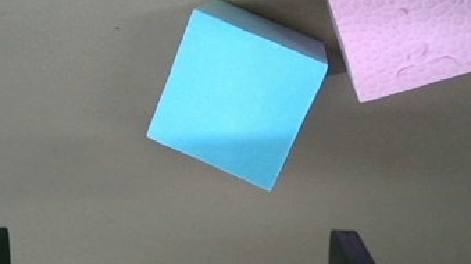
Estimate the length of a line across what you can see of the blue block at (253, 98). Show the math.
Physical size ≈ 5.7 cm
Edge pixels: (174, 63), (303, 120)
Size in the image = √((303 - 174)² + (120 - 63)²) = 141 px
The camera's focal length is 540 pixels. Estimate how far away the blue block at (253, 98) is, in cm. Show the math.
Depth = focal length · physical size / size in the image = 540 · 5.7 / 141 = 21.8 cm
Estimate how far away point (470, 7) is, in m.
0.20
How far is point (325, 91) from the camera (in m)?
0.27
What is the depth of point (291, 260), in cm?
29.3
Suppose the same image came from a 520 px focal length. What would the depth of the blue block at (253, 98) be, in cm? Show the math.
Depth = focal length · physical size / size in the image = 520 · 5.7 / 141 = 21.0 cm
